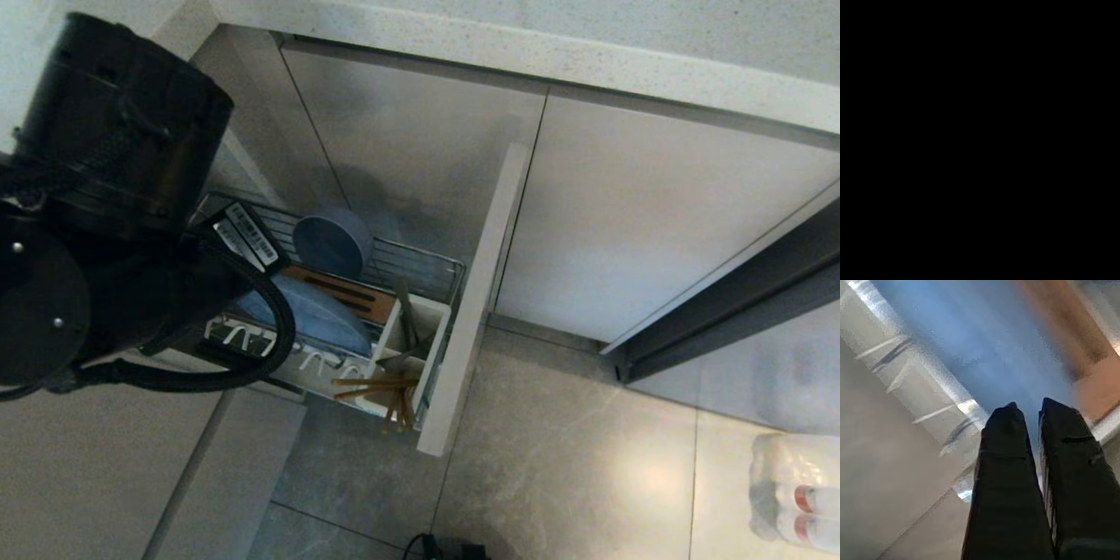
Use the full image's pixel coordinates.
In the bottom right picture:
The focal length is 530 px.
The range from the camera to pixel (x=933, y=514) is 93 cm.
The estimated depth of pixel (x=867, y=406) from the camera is 88 cm.
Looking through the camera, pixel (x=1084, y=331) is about 29 cm away.
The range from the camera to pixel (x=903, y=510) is 92 cm.
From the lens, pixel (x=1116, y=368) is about 29 cm away.
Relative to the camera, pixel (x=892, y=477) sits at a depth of 91 cm.
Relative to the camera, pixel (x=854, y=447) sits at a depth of 89 cm.
